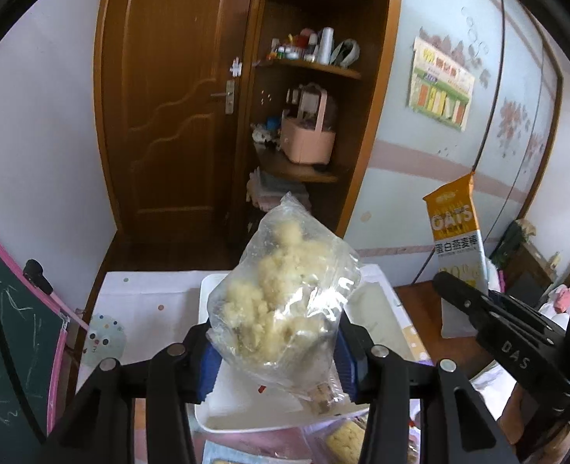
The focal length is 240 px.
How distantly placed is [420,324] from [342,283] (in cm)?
151.3

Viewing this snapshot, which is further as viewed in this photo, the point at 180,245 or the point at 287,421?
the point at 180,245

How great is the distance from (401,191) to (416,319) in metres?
0.854

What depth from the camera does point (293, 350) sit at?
8.6cm

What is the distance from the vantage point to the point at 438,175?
3.120 ft

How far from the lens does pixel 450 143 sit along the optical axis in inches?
33.44

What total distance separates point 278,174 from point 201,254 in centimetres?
85.1

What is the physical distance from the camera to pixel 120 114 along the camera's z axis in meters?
0.993

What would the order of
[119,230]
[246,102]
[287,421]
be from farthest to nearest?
[119,230] → [246,102] → [287,421]

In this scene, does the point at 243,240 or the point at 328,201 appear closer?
the point at 328,201

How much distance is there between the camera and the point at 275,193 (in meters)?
1.194

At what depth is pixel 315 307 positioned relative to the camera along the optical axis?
3.69 inches

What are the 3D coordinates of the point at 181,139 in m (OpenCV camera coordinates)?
(-0.583, -0.536, 1.198)

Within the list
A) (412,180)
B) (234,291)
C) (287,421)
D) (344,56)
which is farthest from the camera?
(412,180)

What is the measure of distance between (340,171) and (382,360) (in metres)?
0.910

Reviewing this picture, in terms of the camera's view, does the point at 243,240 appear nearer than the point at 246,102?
No

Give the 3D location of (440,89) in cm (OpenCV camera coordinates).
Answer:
(62.7, -58.0, 67.7)

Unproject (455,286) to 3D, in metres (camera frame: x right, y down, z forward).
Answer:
(0.118, 0.035, 0.131)

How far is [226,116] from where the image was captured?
1.189m

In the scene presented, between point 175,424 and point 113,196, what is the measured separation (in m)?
1.656

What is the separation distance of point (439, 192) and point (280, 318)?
0.159 meters

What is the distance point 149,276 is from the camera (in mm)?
448

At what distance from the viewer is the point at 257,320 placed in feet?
0.278
